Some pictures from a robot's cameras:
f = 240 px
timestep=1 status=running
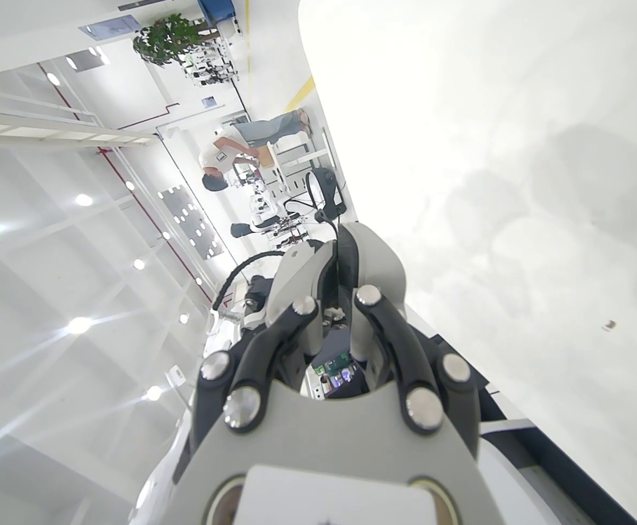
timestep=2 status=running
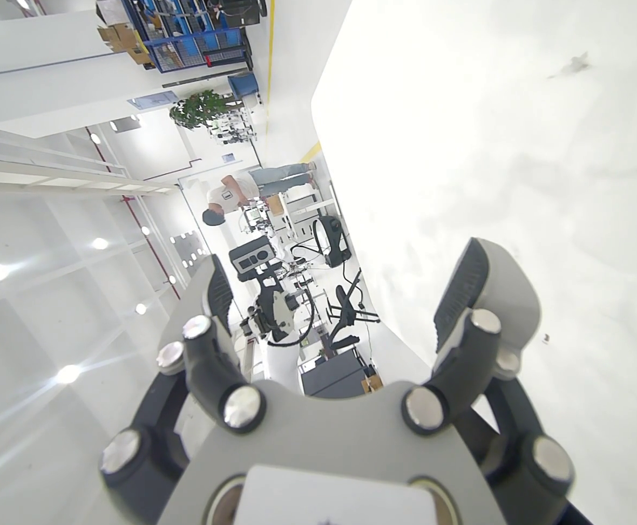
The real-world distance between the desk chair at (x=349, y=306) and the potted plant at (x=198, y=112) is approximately 4767 mm.
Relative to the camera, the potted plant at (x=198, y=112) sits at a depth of 4648 mm.
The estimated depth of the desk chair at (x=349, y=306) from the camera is 2836 mm.
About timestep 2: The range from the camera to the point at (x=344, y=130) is 421 mm.
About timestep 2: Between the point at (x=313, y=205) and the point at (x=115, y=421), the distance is 4634 mm.
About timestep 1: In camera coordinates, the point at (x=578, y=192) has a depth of 132 mm.
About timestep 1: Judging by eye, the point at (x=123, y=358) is 4454 mm from the camera.
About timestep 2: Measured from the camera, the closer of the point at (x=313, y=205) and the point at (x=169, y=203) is the point at (x=313, y=205).
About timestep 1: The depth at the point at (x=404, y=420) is 60 mm.
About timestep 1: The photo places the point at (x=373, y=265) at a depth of 98 mm.
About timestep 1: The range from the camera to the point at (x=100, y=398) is 4025 mm.
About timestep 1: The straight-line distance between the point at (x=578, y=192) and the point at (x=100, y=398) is 5472 mm.
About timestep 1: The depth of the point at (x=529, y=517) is 305 mm.
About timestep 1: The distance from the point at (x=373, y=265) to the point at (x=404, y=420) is 52 mm.
